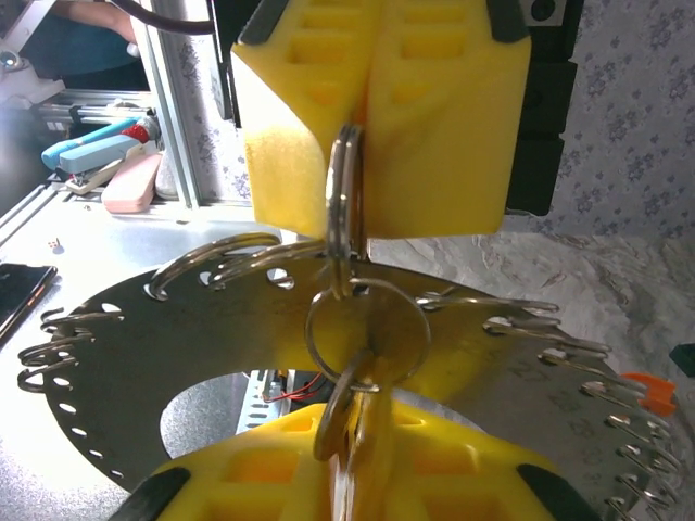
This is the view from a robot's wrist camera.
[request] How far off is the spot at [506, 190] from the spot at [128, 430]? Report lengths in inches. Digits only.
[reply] 4.5
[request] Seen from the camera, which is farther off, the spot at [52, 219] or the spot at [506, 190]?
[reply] spot at [52, 219]
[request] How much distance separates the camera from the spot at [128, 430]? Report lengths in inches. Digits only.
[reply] 4.6
